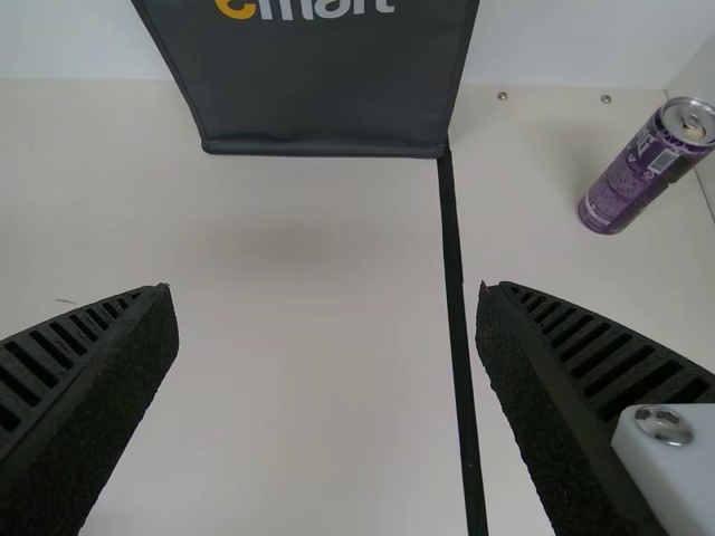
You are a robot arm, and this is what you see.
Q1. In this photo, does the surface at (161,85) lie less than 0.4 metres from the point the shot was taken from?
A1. No.

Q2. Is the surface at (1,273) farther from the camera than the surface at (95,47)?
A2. No.

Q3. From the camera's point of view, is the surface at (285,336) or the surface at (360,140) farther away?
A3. The surface at (360,140).

